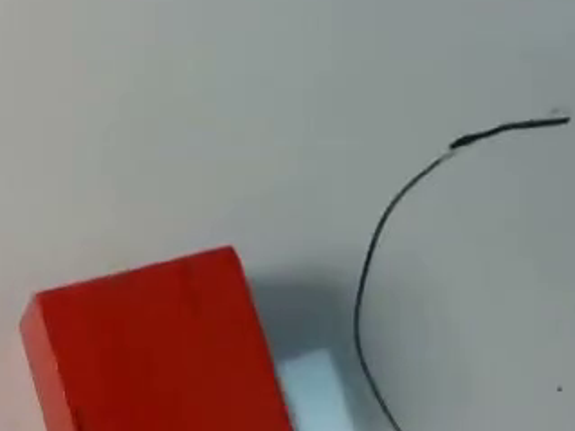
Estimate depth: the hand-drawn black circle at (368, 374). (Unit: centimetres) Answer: Looks like 31.9 centimetres.
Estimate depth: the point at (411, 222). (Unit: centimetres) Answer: Looks like 33.8 centimetres.
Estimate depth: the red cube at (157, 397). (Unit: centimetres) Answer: Looks like 24.6 centimetres.
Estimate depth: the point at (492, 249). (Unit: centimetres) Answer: Looks like 34.4 centimetres.
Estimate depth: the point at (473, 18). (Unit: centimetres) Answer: Looks like 37.0 centimetres.
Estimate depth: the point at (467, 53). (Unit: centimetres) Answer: Looks like 36.4 centimetres.
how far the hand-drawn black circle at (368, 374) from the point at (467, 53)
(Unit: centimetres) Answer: Approximately 11.4 centimetres.
